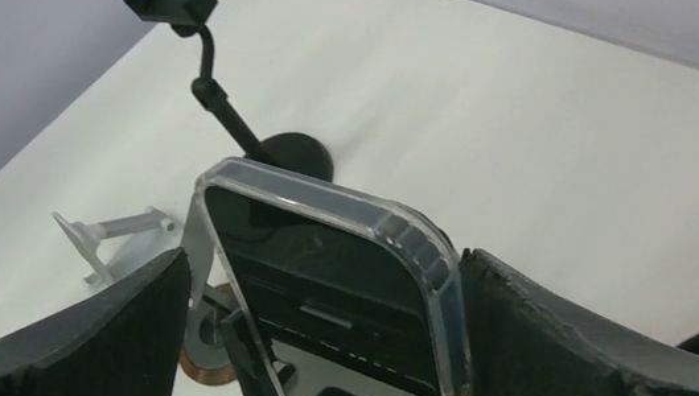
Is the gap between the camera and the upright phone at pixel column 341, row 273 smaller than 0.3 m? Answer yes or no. Yes
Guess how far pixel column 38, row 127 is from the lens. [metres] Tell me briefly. The depth at pixel column 38, row 127 is 0.851 m.
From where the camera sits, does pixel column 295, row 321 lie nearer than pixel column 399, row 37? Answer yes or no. Yes
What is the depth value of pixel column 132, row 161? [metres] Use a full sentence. The camera sees pixel column 132, row 161 at a depth of 0.687 m.
